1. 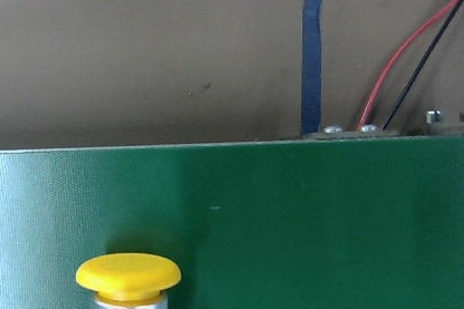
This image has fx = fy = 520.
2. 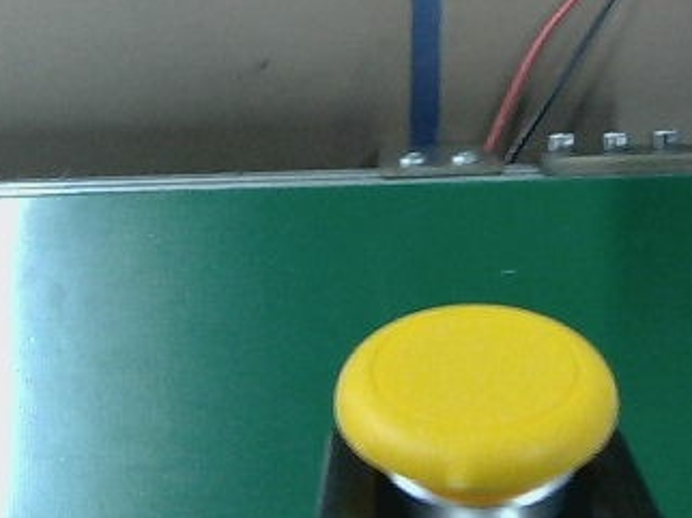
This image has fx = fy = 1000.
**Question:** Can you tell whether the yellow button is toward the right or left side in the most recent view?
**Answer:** right

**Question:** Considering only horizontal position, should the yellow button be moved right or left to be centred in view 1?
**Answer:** right

